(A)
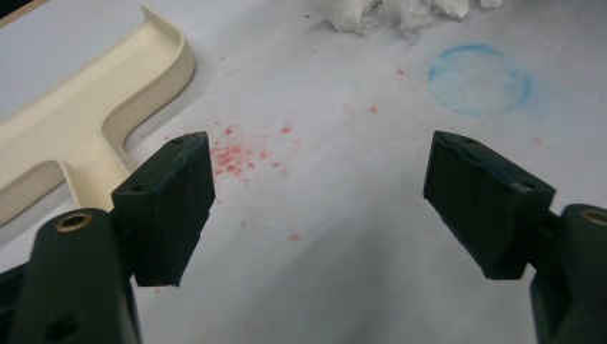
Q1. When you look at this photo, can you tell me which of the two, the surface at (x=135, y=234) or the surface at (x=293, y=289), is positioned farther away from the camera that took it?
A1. surface at (x=293, y=289)

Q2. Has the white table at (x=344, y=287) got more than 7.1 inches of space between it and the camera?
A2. No.

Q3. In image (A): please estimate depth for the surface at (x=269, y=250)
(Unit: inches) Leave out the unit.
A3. 5.1

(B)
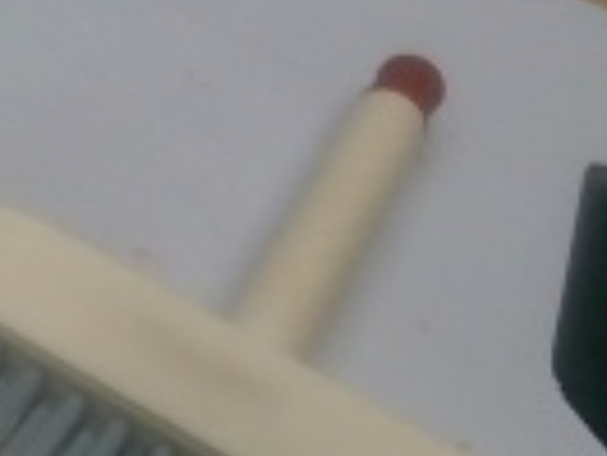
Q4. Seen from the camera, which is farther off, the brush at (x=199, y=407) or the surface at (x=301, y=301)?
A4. surface at (x=301, y=301)

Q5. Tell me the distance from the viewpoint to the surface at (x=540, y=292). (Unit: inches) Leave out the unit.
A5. 11.6

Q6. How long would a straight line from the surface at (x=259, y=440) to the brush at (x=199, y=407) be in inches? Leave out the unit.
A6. 0.5

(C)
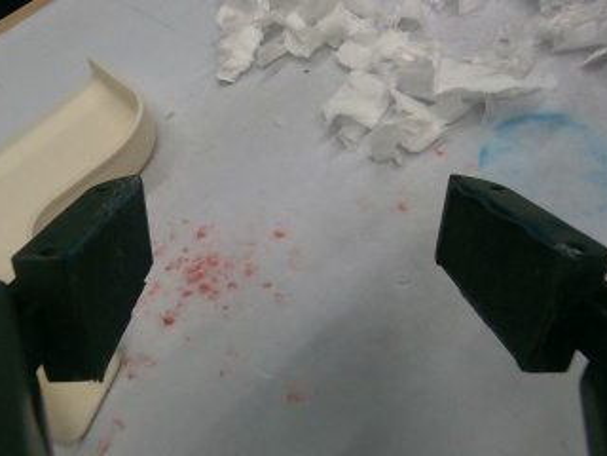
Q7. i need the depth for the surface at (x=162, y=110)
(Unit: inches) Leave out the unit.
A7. 8.5

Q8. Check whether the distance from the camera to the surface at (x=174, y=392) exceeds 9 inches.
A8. No.

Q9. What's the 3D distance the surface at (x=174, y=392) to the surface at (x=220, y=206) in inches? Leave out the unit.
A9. 2.9

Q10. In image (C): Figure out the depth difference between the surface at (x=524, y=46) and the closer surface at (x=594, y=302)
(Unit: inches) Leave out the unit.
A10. 4.2

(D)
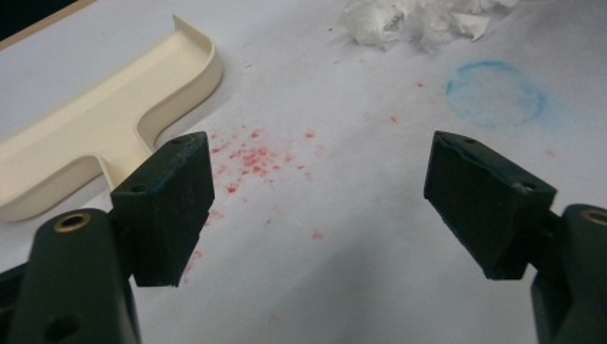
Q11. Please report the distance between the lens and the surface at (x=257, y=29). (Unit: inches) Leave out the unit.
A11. 9.5

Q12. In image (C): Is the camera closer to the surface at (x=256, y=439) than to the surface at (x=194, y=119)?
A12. Yes.

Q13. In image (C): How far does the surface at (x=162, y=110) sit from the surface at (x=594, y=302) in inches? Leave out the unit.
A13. 8.0

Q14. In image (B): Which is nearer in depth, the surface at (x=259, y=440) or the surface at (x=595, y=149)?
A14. surface at (x=259, y=440)

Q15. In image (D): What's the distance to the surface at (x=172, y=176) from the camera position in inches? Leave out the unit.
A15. 3.2

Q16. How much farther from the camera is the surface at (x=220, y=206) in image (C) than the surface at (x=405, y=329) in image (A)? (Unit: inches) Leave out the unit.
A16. 2.5

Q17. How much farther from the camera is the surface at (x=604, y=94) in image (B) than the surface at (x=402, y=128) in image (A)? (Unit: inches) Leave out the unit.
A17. 9.8

